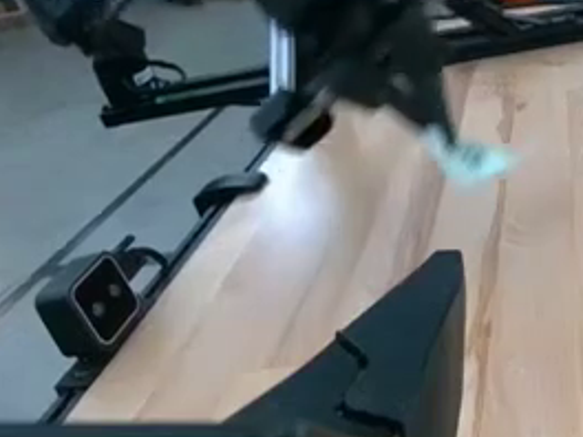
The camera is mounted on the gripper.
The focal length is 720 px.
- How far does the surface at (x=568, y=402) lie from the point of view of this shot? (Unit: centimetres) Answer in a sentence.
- In this image, the depth of the surface at (x=568, y=402) is roughly 30.2 cm.
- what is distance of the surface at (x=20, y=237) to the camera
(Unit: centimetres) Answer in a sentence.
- Seen from the camera, the surface at (x=20, y=237) lies at a depth of 295.7 cm.
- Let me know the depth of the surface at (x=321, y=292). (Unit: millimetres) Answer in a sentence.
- The surface at (x=321, y=292) is at a depth of 447 mm.
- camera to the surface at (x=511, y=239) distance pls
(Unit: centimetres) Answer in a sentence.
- From the lens, the surface at (x=511, y=239) is about 42.3 cm away.
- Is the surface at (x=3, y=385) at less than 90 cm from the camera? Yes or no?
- No.
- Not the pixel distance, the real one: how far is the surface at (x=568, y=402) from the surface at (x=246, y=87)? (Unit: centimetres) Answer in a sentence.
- The real-world distance between the surface at (x=568, y=402) and the surface at (x=246, y=87) is approximately 61.4 cm.
